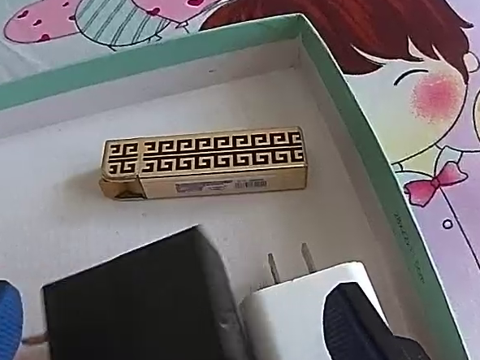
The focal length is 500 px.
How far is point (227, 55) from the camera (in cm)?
22.3
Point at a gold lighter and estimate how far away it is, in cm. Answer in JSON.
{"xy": [224, 161], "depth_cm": 19.0}
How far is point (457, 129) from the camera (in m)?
0.19
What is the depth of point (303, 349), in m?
0.13
